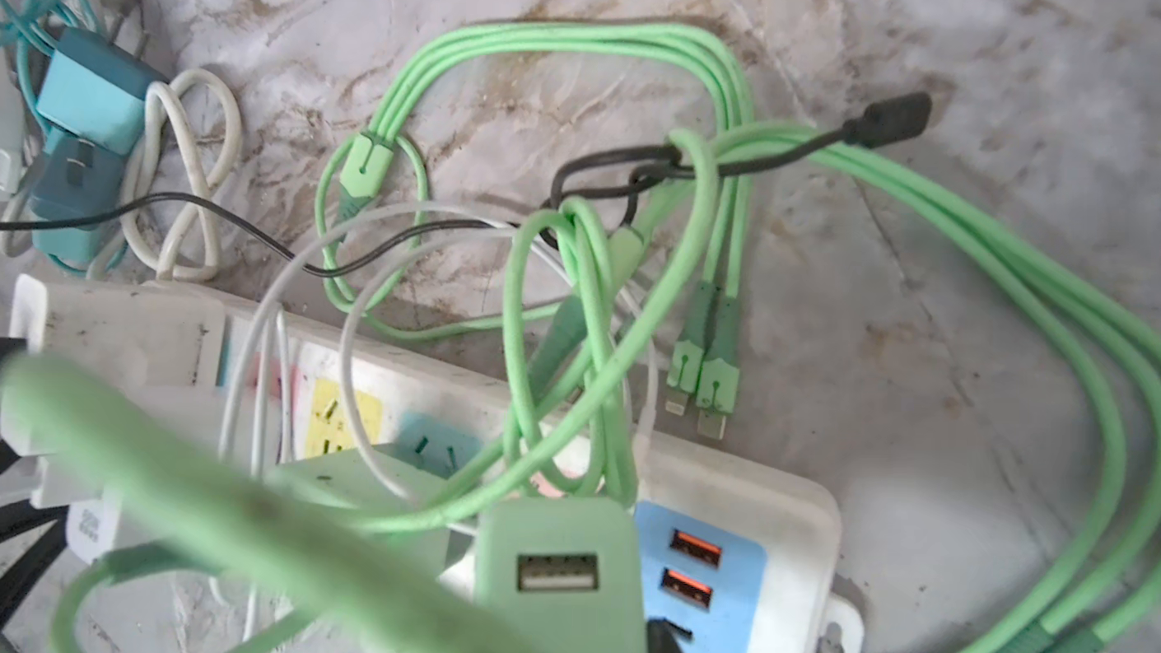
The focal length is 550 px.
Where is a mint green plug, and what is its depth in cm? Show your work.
Pixel: (370, 155)
Opposite edges: (341, 220), (377, 139)
Apparent size = sqrt((377 - 341)**2 + (220 - 139)**2) = 89 px
True size ~ 3.6 cm
Distance from the camera = focal length * true size / apparent size = 550 * 3.6 / 89 = 22.2 cm
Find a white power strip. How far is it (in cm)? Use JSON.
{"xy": [739, 508], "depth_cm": 13.5}
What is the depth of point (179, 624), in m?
0.284
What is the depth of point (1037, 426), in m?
0.134
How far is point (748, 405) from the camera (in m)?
0.163
